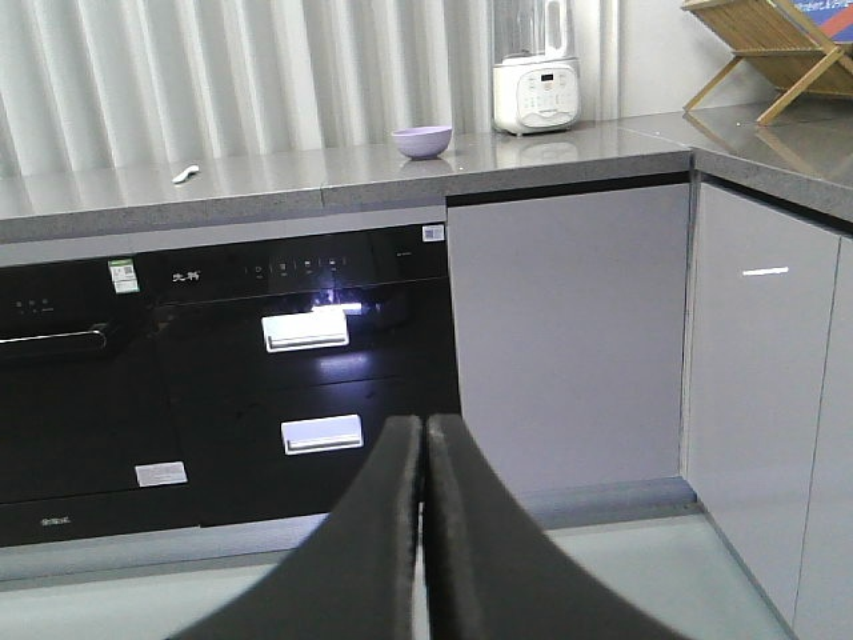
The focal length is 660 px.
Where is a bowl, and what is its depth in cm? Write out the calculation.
Position in the image: (423, 139)
Endpoints: (397, 144), (450, 141)
Size in pixels = √((450 − 397)² + (144 − 141)²) = 53 px
Physical size ≈ 11.4 cm
Distance from the camera = focal length × physical size / size in pixels = 660 × 11.4 / 53 = 142.0 cm
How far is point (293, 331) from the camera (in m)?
1.327
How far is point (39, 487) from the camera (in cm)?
141.2
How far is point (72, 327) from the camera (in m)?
1.299
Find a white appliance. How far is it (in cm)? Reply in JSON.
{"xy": [536, 82], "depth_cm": 158.2}
